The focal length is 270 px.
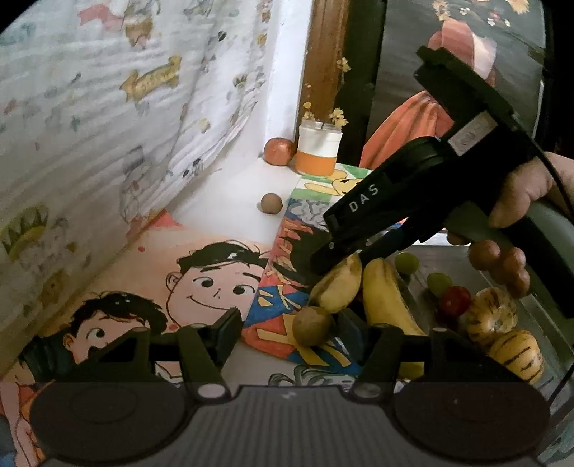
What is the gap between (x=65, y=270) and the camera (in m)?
0.12

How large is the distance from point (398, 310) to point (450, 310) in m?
0.08

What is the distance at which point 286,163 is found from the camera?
52.0 cm

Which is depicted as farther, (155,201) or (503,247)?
(155,201)

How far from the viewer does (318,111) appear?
0.52 meters

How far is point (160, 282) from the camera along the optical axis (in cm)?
20.0

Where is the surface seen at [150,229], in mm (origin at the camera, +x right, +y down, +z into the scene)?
(-137, -20, 236)

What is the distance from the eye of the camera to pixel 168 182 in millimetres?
232

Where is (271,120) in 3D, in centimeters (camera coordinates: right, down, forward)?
(-4.1, -28.8, 54.4)

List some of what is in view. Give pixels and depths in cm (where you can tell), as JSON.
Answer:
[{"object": "small brown fruit", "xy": [311, 325], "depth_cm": 16.0}, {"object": "metal tray", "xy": [537, 324]}, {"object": "red tomato", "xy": [455, 300], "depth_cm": 19.8}]

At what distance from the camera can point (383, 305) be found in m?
0.17

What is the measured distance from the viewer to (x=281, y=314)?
0.19 metres

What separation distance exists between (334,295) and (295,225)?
0.15m

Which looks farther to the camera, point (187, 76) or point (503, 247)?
point (187, 76)

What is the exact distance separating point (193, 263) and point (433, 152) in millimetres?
205

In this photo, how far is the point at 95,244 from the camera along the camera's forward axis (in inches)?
5.97

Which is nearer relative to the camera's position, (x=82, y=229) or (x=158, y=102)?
(x=82, y=229)

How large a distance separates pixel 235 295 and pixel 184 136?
168 mm
